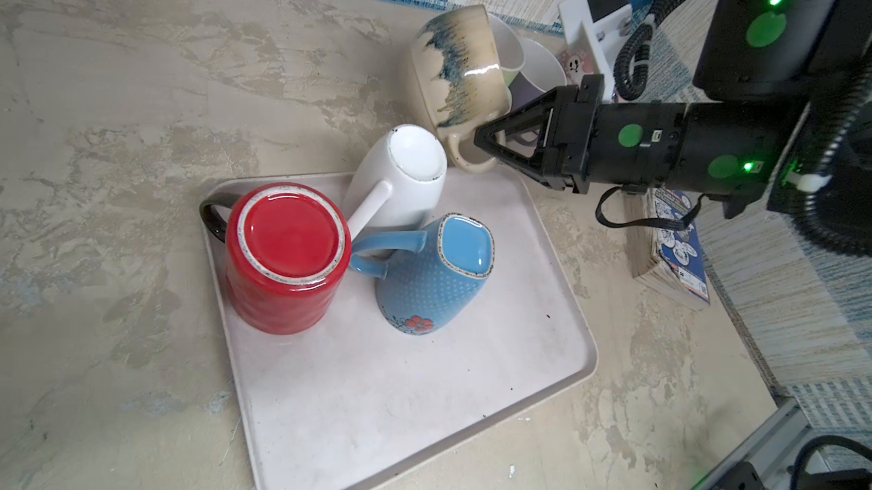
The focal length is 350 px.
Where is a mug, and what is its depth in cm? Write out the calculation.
Pixel: (456, 66)
Opposite edges: (409, 107), (506, 80)
Apparent size = √((506 - 409)² + (107 - 80)²) = 101 px
Actual size ≈ 10.1 cm
Distance = focal length · actual size / apparent size = 350 · 10.1 / 101 = 35.0 cm
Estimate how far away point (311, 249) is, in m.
0.223
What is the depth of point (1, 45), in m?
0.268
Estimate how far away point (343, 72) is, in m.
0.386
